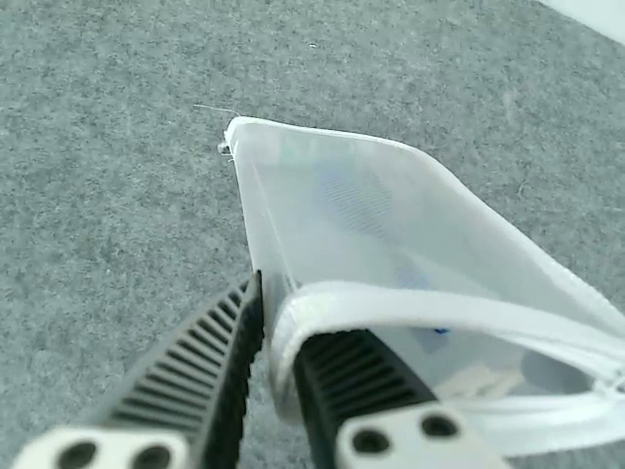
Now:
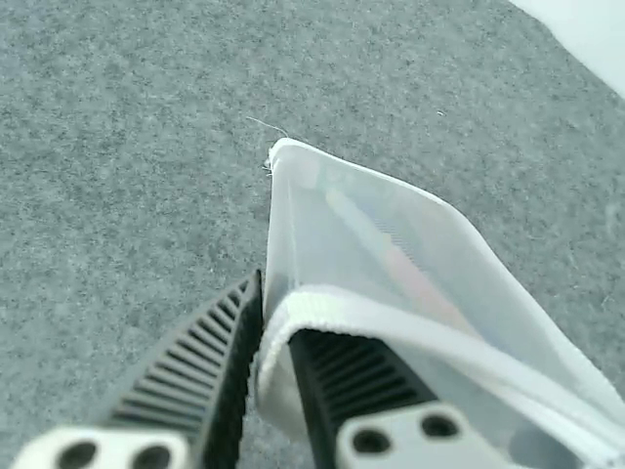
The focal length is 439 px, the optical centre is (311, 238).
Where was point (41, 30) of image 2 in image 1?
out of view
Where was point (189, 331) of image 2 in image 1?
on the gripper
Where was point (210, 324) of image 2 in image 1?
on the gripper
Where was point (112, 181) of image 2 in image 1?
out of view
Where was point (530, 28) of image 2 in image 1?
out of view
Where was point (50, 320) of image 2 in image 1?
out of view
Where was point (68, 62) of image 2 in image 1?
out of view
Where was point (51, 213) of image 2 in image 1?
out of view
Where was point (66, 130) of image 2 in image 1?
out of view
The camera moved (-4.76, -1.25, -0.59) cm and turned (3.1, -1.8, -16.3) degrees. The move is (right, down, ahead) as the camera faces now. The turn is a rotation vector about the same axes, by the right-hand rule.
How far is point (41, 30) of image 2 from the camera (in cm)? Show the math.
Same point in image 1: out of view, so can't triangulate
Depth by eye ≈ 27.8 cm
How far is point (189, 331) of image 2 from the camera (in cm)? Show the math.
Same point in image 1: it moves with the camera, so can't triangulate
Depth by eye ≈ 10.5 cm
